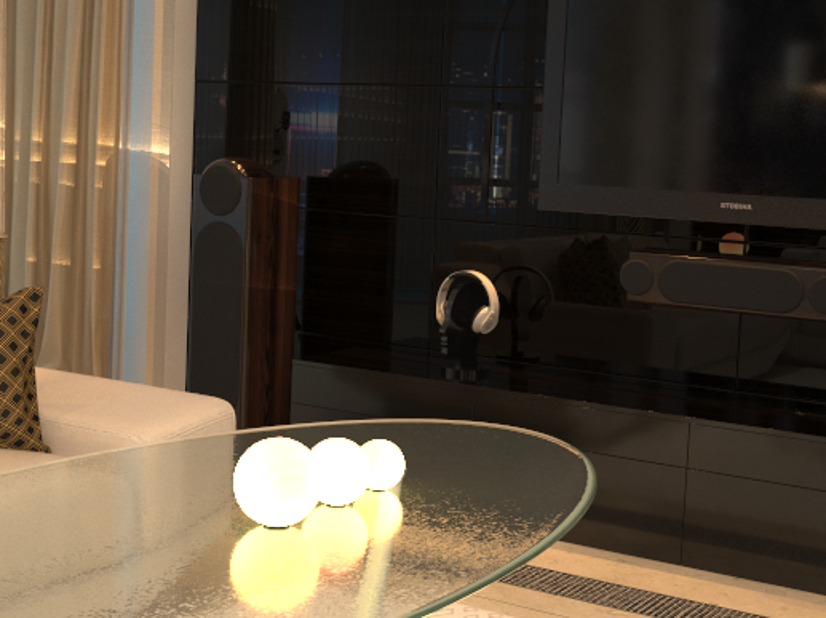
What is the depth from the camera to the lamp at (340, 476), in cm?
244.1
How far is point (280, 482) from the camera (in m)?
2.223
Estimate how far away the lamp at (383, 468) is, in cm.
255.8
